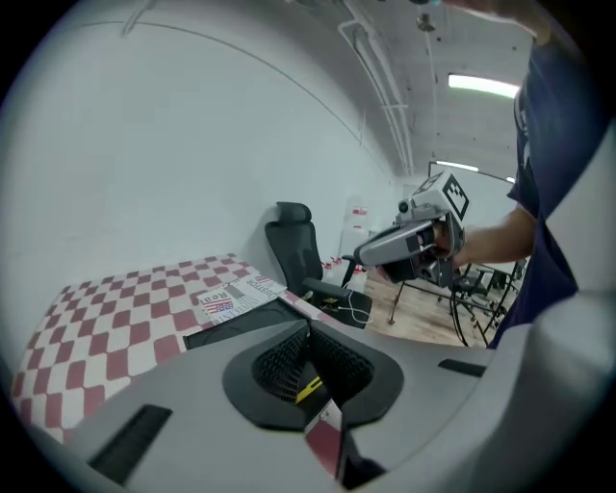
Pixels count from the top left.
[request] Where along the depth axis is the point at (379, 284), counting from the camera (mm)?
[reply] Close to 2226 mm.
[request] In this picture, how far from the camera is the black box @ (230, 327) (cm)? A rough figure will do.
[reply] About 26 cm.
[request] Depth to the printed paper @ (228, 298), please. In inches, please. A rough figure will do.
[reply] It's roughly 16 in from the lens.
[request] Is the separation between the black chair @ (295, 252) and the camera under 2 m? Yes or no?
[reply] Yes.
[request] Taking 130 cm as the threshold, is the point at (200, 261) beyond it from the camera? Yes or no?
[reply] No.
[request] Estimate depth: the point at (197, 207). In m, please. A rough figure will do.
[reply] About 0.65 m.
